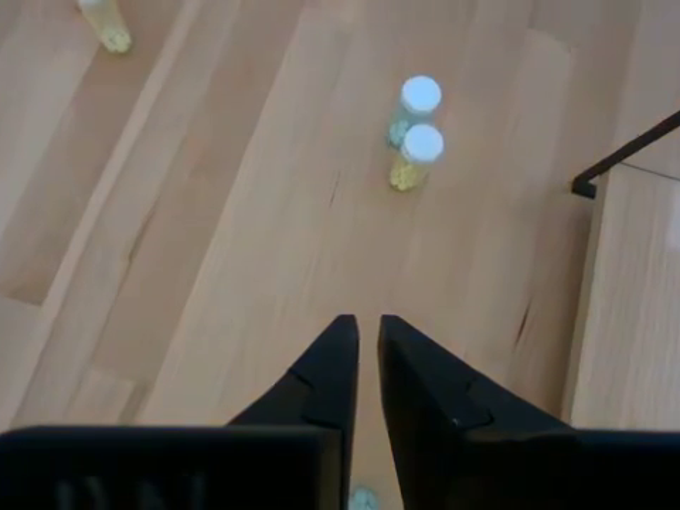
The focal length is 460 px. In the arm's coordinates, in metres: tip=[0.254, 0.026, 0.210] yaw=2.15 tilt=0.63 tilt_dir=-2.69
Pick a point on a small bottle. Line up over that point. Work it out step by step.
Small bottle: at (424, 140)
Spot straight below the gripper: (313, 371)
Offset right in the image ≈ 0.069 m
Offset up in the image ≈ 0.145 m
Image right, in the arm's axes = (cos(yaw), sin(yaw)) = (cos(2.15), sin(2.15)) = (-0.547, 0.837)
Image up, in the arm's axes = (-sin(yaw), cos(yaw)) = (-0.837, -0.547)
Move = offset right * image right + offset up * image up = 0.069 * (-0.547, 0.837) + 0.145 * (-0.837, -0.547) = (-0.159, -0.022) m
Goal = tip + move = (0.254, 0.026) + (-0.159, -0.022) = (0.095, 0.004) m
Distance to move = sqrt((-0.159)^2 + (-0.022)^2) = 0.161 m
Lined up to begin with (within 0.02 m)? 0.161 >= 0.02, so no
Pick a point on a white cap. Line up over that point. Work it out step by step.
White cap: at (421, 92)
Spot straight below the gripper: (313, 371)
Offset right in the image ≈ 0.069 m
Offset up in the image ≈ 0.181 m
Image right, in the arm's axes = (cos(yaw), sin(yaw)) = (cos(2.15), sin(2.15)) = (-0.547, 0.837)
Image up, in the arm's axes = (-sin(yaw), cos(yaw)) = (-0.837, -0.547)
Move = offset right * image right + offset up * image up = 0.069 * (-0.547, 0.837) + 0.181 * (-0.837, -0.547) = (-0.189, -0.041) m
Goal = tip + move = (0.254, 0.026) + (-0.189, -0.041) = (0.065, -0.015) m
Distance to move = sqrt((-0.189)^2 + (-0.041)^2) = 0.193 m
Lined up to begin with (within 0.02 m)? 0.193 >= 0.02, so no
